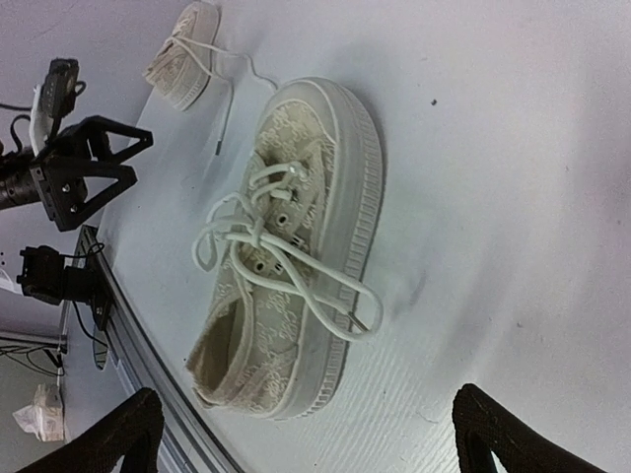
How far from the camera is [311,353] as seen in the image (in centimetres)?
19.6

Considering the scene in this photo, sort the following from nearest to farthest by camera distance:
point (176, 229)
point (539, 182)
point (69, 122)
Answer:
point (539, 182), point (176, 229), point (69, 122)

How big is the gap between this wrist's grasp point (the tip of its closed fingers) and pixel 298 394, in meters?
0.113

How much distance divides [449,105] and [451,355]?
6.27 inches

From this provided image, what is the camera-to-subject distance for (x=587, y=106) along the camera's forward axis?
14.3 cm

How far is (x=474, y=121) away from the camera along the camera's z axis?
19.1 cm

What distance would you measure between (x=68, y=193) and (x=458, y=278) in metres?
0.317

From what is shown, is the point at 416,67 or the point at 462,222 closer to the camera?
the point at 462,222

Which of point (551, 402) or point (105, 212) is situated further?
point (105, 212)

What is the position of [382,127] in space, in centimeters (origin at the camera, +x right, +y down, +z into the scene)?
(5.4, -8.1, 23.7)

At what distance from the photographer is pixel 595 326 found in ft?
0.410

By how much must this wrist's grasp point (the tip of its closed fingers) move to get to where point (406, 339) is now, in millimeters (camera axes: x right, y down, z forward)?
(57, 10, 99)

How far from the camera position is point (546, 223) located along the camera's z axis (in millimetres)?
153

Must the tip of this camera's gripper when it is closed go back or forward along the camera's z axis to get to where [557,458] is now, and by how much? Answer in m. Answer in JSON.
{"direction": "back", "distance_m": 0.044}

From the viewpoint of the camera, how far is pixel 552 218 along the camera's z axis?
0.151 m

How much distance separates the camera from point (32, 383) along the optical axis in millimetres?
641

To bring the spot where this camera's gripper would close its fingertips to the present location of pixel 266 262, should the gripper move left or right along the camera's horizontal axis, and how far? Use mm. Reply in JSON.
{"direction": "left", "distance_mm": 28}

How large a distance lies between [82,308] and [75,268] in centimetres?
12.2

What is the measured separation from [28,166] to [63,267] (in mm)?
296

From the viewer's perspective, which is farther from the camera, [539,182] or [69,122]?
[69,122]

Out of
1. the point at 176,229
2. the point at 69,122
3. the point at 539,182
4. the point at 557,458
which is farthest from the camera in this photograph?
the point at 69,122

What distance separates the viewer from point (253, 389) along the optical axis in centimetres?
19.3

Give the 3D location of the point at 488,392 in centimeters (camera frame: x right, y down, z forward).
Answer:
(9.7, 8.4, 15.4)

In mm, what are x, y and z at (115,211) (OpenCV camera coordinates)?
(-385, -52, 603)

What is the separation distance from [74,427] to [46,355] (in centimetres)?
19.5

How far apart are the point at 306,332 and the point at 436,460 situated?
0.112 meters

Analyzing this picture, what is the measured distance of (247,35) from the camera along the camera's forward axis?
0.414 metres
